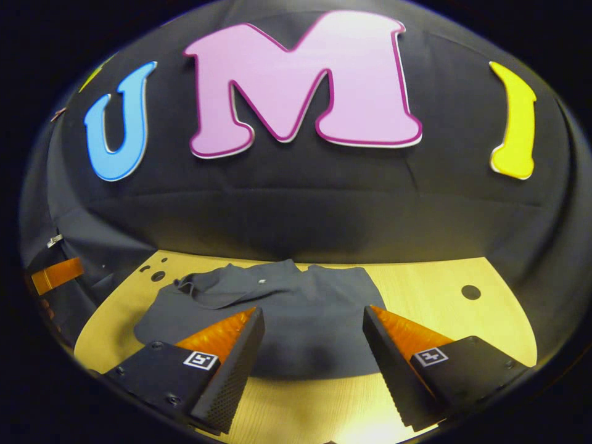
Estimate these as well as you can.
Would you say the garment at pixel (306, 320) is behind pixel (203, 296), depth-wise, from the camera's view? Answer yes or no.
no
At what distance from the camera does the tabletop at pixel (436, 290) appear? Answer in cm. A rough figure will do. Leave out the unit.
33
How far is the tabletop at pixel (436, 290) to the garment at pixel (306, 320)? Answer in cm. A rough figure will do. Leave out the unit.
30
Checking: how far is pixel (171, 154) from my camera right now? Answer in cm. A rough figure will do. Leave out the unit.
30
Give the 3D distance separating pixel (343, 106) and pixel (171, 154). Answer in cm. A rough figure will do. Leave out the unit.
31
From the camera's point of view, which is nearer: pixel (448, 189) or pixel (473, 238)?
pixel (448, 189)
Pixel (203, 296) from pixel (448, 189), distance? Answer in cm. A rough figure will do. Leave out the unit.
57
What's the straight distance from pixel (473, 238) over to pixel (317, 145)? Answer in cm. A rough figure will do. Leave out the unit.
43
